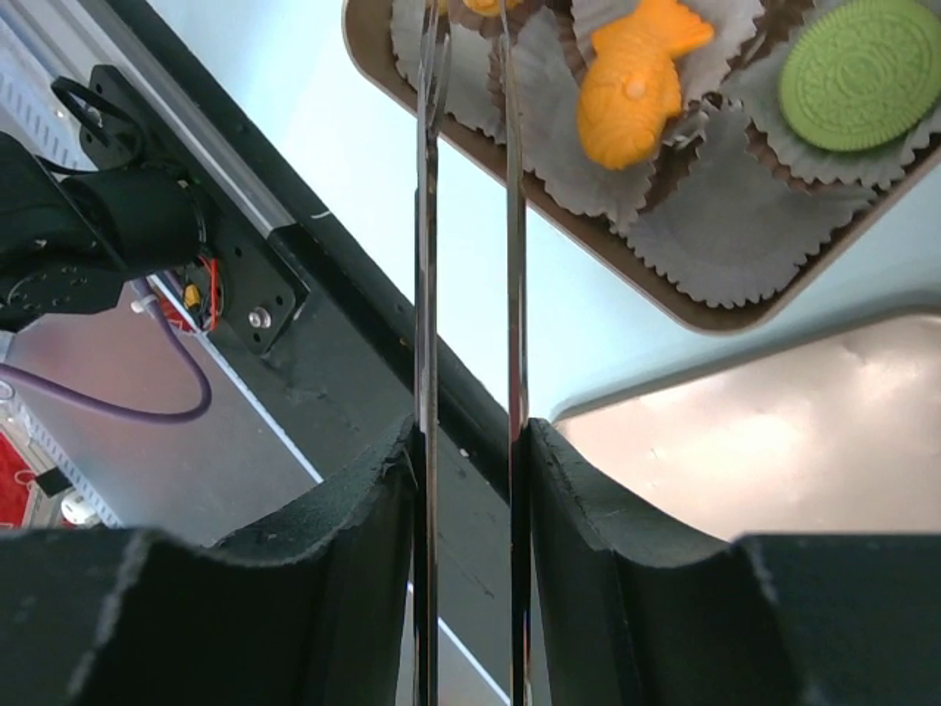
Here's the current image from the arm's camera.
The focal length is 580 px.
(1) Tap the green embossed round on its right side, camera view. Does the green embossed round end up closer or farther, relative to the fish-shaped orange cookie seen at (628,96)?
Solution: Closer
(2) Which way would a fan aimed from the fish-shaped orange cookie at the green embossed round push the air, left or right as seen by the camera?
Solution: Right
